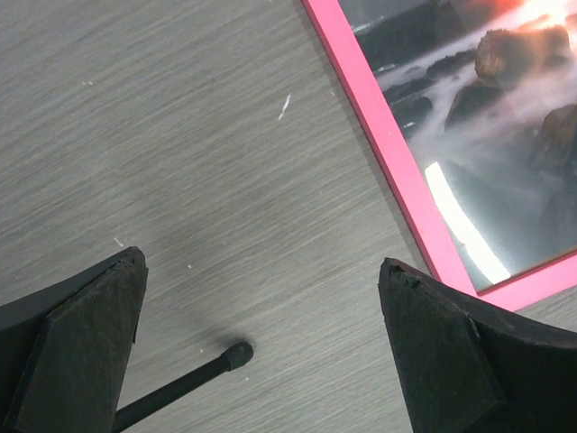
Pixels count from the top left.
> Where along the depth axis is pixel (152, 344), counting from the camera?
333 mm
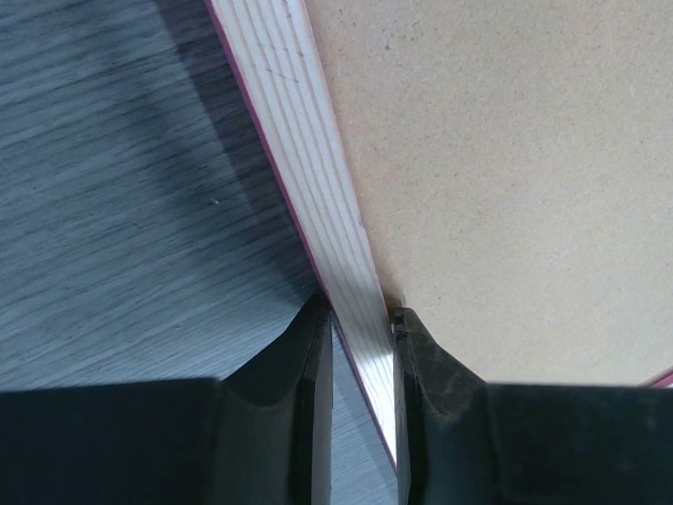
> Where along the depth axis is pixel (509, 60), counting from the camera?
113 mm
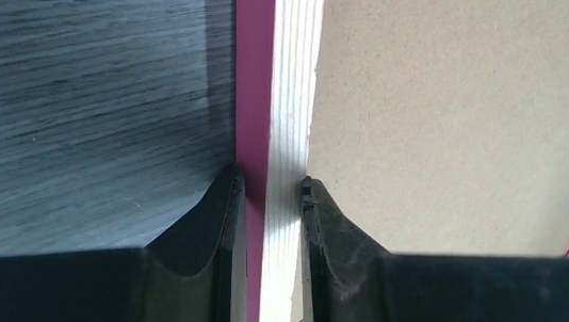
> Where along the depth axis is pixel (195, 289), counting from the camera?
43 mm
